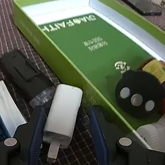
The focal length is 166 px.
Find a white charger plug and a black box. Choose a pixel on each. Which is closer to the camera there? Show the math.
White charger plug: pixel (62, 113), depth: about 11.0 cm
Black box: pixel (26, 77), depth: about 13.9 cm
Comparison: 11.0 < 13.9
Answer: white charger plug
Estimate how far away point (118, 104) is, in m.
0.146
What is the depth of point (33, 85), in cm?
13.7
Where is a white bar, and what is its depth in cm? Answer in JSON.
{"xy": [6, 108], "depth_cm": 13.1}
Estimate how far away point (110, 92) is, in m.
0.158
